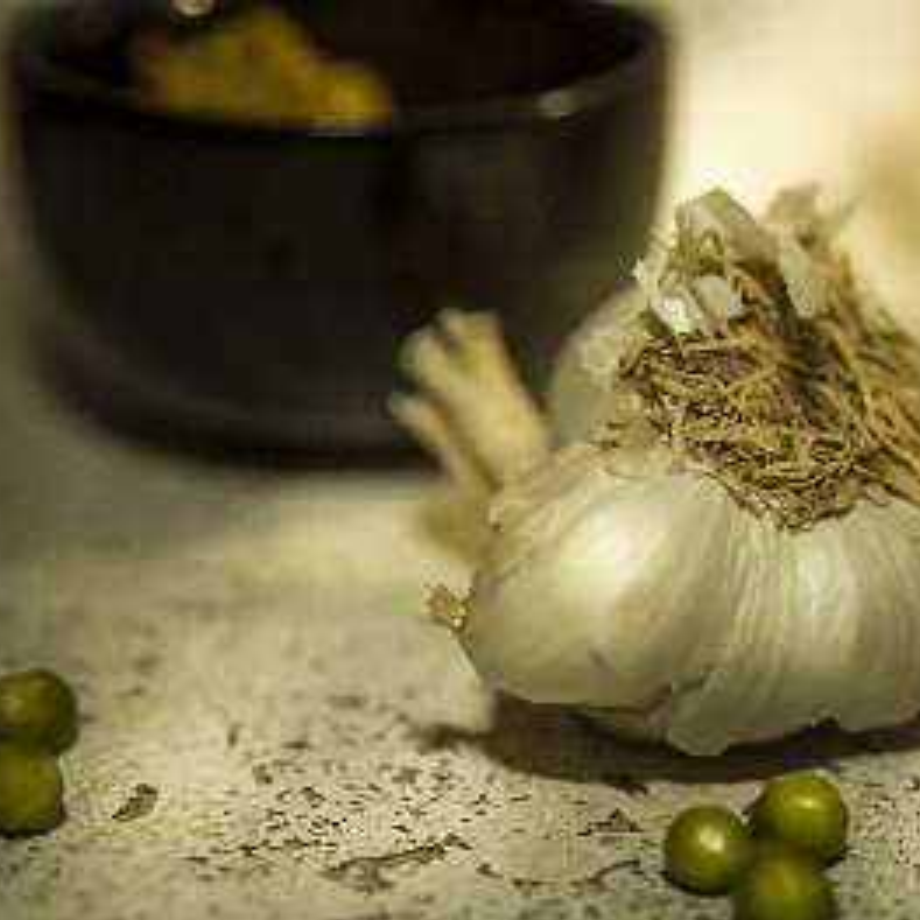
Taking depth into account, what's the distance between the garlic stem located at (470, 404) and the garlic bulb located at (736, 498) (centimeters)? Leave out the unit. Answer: 5
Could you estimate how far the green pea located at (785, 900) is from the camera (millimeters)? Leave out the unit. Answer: 229
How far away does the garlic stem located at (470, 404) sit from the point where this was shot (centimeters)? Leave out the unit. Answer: 29
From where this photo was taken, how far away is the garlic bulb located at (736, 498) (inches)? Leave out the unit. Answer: 10
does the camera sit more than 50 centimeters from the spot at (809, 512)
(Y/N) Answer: N
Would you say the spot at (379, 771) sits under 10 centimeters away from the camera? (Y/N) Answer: N
